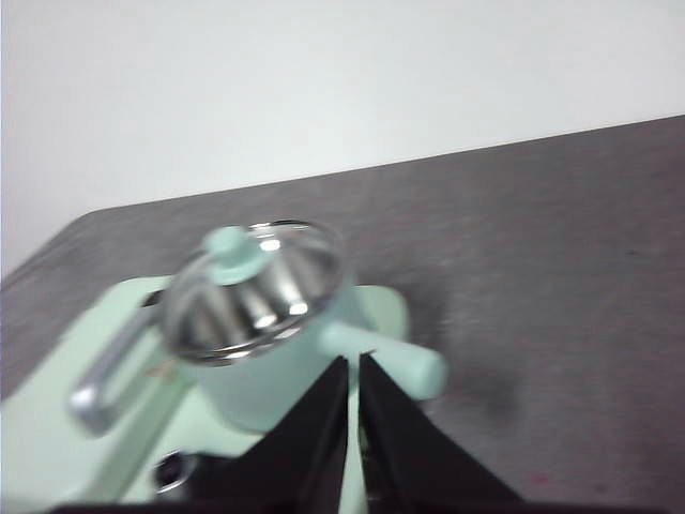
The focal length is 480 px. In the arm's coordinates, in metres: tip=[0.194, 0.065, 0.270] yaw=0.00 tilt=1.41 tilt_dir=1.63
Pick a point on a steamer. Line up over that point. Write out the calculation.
Steamer: pixel (269, 375)
Where the gripper would land: below the picture
Gap right in the picture ≈ -0.102 m
Gap up in the picture ≈ 0.148 m
Picture right, in the arm's axes = (cos(yaw), sin(yaw)) = (cos(0.00), sin(0.00)) = (1.000, 0.000)
Picture up, in the arm's axes = (-sin(yaw), cos(yaw)) = (0.000, 1.000)
Move = gap right × picture right + gap up × picture up = -0.102 × (1.000, 0.000) + 0.148 × (0.000, 1.000) = (-0.102, 0.148) m
Goal = tip + move = (0.194, 0.065) + (-0.102, 0.148) = (0.092, 0.213) m
Distance to move = √((-0.102)² + 0.148²) = 0.180 m
Already lined up (within 0.02 m)? 0.180 ≥ 0.02, so no
